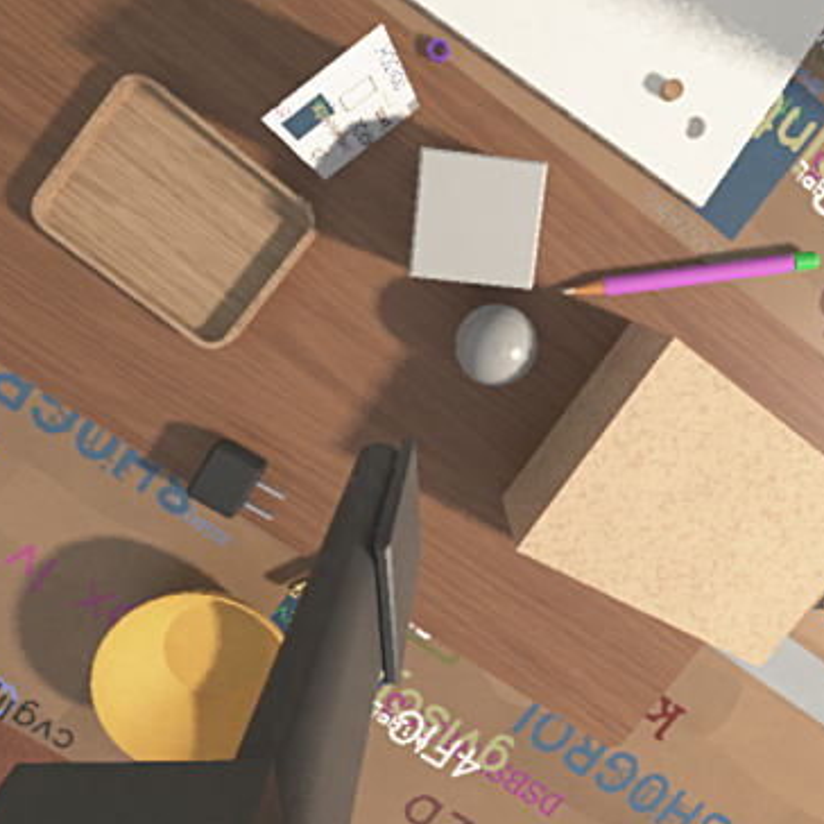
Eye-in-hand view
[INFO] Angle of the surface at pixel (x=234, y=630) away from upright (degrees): 90 degrees
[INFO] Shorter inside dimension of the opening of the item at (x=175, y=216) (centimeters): 8 cm
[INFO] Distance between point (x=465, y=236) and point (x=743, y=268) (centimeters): 15 cm
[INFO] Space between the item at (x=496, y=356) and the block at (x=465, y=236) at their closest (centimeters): 1 cm
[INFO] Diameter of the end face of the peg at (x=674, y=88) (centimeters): 1 cm
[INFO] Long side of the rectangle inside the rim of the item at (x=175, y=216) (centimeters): 10 cm
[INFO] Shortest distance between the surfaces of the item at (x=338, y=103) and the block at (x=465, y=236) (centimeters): 2 cm
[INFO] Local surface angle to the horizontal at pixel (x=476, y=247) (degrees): 0 degrees
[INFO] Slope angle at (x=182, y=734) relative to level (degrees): 56 degrees
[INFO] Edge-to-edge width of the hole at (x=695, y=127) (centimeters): 1 cm
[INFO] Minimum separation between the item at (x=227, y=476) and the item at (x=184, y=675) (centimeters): 4 cm
